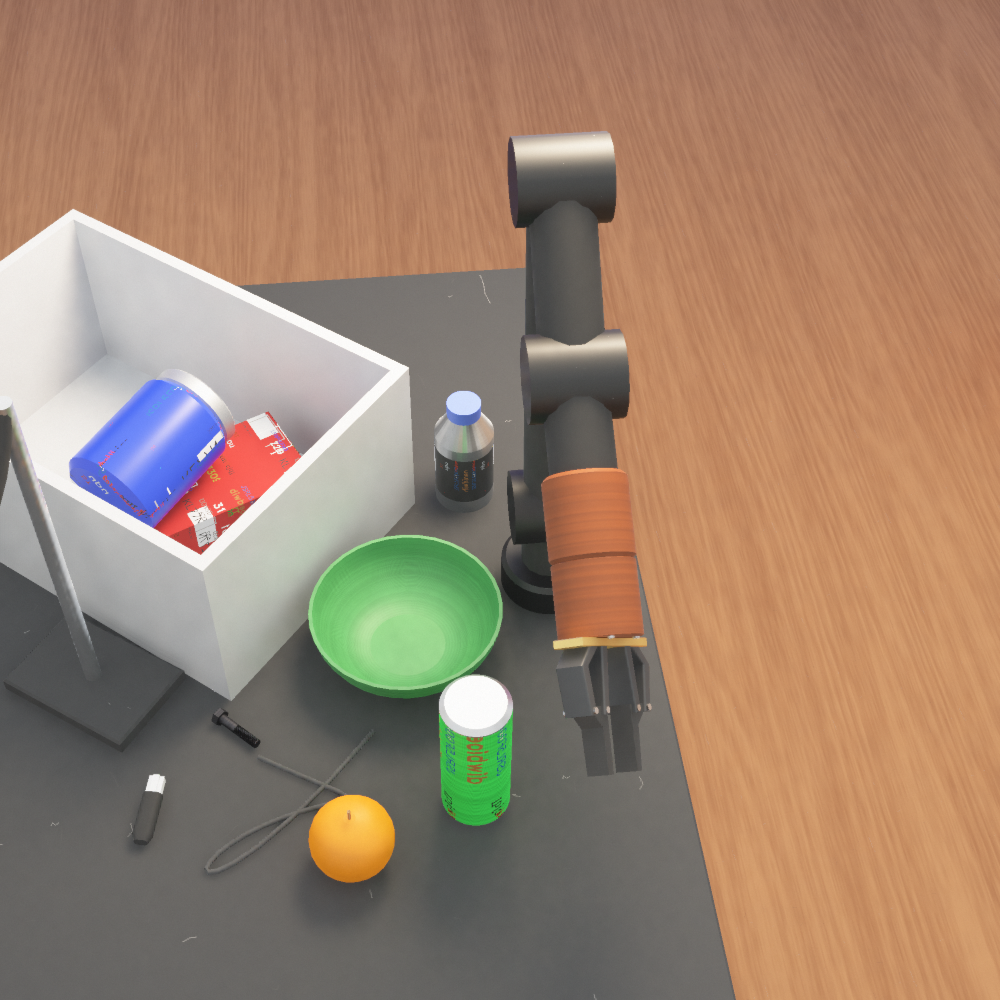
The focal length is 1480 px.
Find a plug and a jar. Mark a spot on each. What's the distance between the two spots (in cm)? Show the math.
Plug: at (149, 810), depth ≈ 112.7 cm
Jar: at (155, 446), depth ≈ 119.4 cm
Difference in the image plane ≈ 28.1 cm
Depth difference = 119.4 − 112.7 = 6.7 cm
Distance = √(difference in the image plane² + depth difference²) = √(28.1² + 6.7²) = 28.9 cm
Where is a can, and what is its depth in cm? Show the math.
Position in the image: (475, 749)
Edge pixels: (440, 750), (511, 750)
Apparent size = 511 − 440 = 71 px
Physical size ≈ 5.1 cm
Depth = focal length × physical size / apparent size = 1480 × 5.1 / 71 = 106.3 cm
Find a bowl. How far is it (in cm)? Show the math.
Position in the image: (405, 615)
Edge pixels: (308, 616), (501, 616)
Apparent size = 501 − 308 = 193 px
Physical size ≈ 15.8 cm
Depth = focal length × physical size / apparent size = 1480 × 15.8 / 193 = 121.2 cm
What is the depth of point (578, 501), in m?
0.98
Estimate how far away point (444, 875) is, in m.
1.11
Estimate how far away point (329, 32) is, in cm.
314.8
